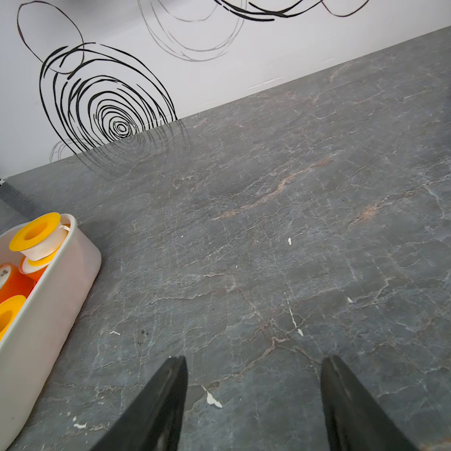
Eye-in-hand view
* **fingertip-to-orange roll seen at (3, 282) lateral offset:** Left by 288 mm.
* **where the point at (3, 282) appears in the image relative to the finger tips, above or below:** Above.
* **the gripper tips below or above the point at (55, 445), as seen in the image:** Above.
